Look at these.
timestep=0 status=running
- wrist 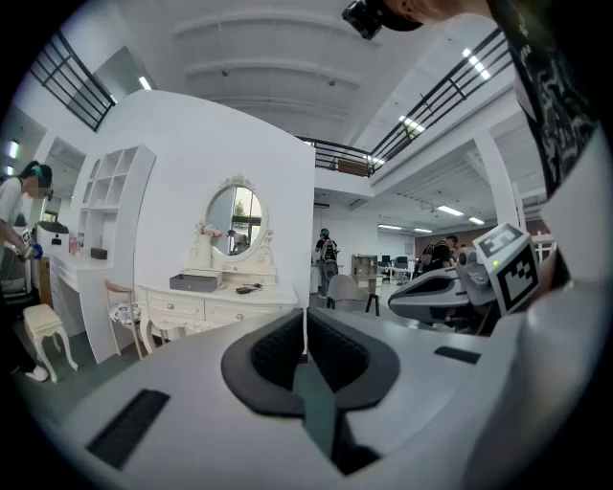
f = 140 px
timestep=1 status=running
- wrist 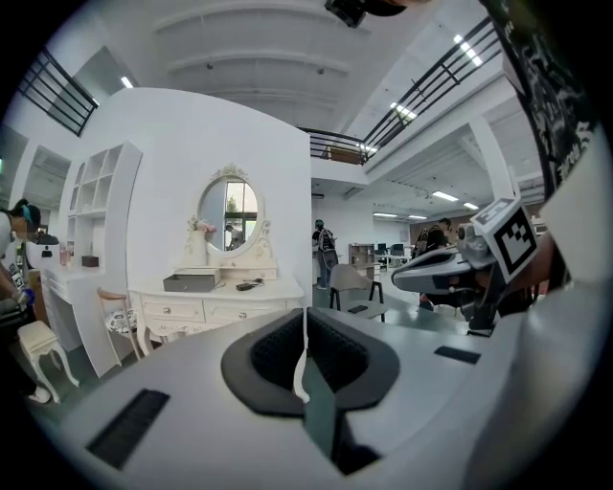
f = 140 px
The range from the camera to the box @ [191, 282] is 56 centimeters.
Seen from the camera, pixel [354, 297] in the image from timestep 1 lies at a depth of 262 centimeters.
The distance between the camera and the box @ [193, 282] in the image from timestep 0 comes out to 62 centimeters.
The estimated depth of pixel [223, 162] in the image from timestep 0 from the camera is 105 centimeters.
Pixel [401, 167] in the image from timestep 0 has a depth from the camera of 216 centimeters.
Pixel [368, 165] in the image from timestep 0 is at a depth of 323 centimeters.
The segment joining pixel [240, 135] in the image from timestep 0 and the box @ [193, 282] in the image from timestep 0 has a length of 131 centimeters.
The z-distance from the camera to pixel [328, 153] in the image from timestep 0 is 314 centimeters.
